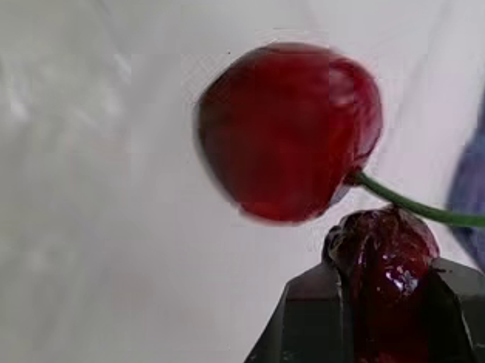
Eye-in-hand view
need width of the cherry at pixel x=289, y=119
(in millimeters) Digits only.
32
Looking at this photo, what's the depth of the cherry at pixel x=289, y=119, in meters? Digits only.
0.097
